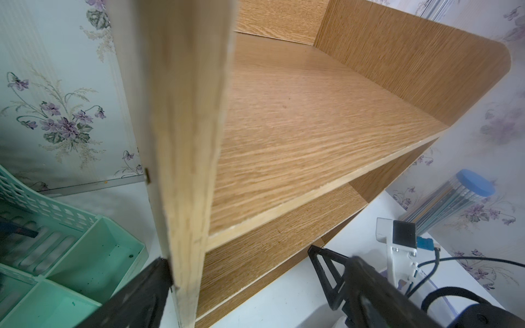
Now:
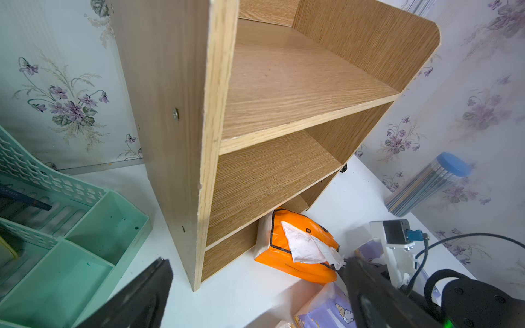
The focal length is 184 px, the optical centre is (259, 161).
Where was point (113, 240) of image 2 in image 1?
[104, 271]
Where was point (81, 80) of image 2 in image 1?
[76, 95]
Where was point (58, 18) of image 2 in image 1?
[51, 30]
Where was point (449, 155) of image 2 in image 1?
[470, 172]
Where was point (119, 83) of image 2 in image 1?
[117, 97]
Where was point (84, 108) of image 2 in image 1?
[79, 124]
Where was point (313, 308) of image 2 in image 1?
out of view
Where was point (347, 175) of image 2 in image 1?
hidden
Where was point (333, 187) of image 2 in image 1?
hidden
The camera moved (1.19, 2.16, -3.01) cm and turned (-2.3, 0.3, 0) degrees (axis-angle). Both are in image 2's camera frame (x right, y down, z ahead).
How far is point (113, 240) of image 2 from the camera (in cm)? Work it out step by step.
Match in image 1: (104, 271)
Lens distortion: small, but non-square pixels can throw off triangulation
Estimated depth ≈ 33.8 cm
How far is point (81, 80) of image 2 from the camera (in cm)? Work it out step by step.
Match in image 1: (76, 95)
Lens distortion: small
With the camera's turn undone = (76, 95) rotated by (2.3, -0.3, 0) degrees = (71, 86)
Disparity in x = 71 - 81 = -10 px
Pixels from centre = 71 - 259 = -188 px
Depth = (focal length * move right - pixels from centre * move ahead) / disparity = (184 * 1.19 - (-188) * (-3.01)) / (-10) = (218.96 - 565.88) / (-10) = -346.92 / (-10) = 34.7 cm
